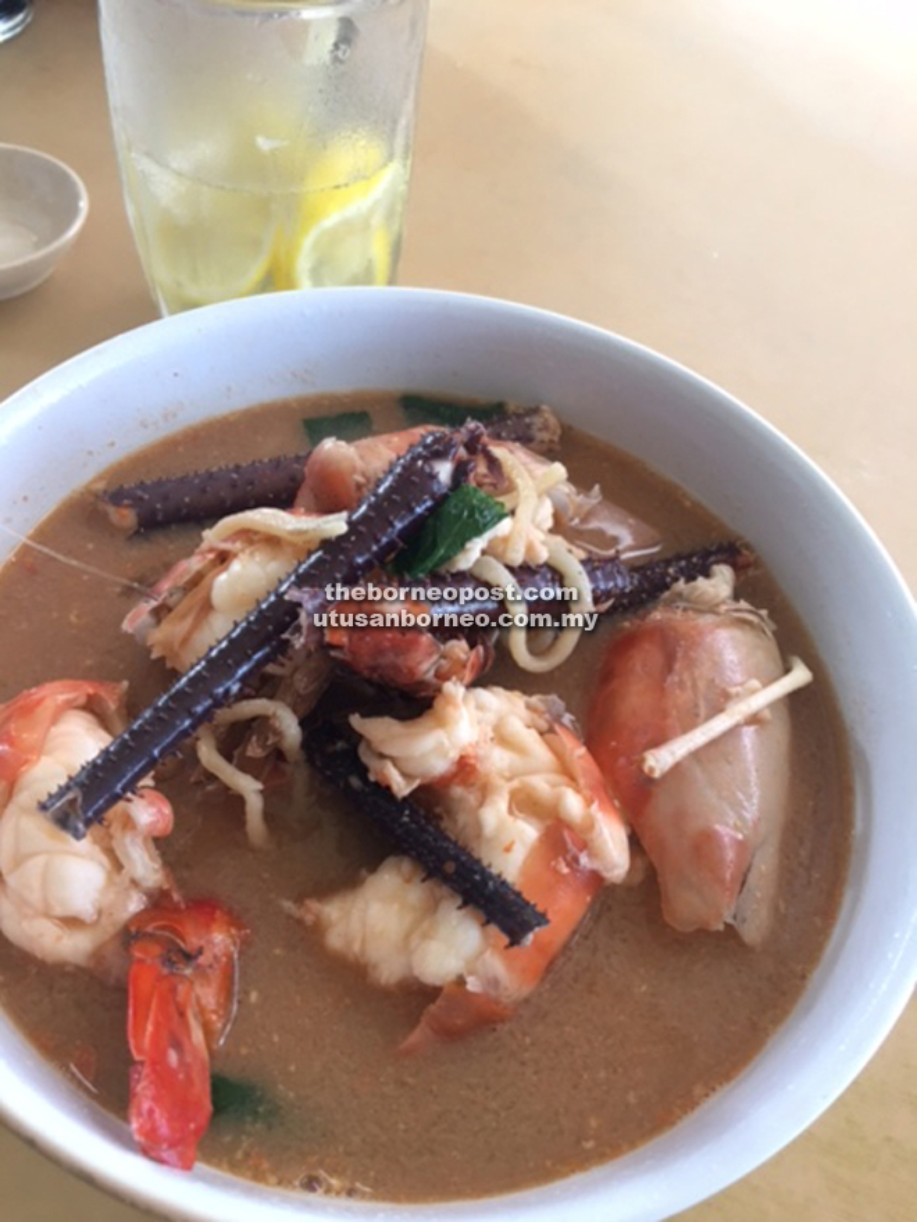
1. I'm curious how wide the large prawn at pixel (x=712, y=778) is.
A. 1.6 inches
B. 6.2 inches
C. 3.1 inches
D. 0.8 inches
A
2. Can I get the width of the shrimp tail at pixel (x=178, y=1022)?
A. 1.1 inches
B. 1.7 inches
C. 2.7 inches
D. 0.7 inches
D
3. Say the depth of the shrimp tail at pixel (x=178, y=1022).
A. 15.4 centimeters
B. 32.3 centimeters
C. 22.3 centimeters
B
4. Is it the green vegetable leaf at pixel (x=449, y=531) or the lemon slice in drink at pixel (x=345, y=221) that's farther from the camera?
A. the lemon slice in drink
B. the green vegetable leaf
A
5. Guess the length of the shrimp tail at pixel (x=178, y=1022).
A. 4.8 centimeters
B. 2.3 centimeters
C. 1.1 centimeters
A
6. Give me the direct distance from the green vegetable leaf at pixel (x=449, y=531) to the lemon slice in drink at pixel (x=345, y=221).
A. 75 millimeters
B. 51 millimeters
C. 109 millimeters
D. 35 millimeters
C
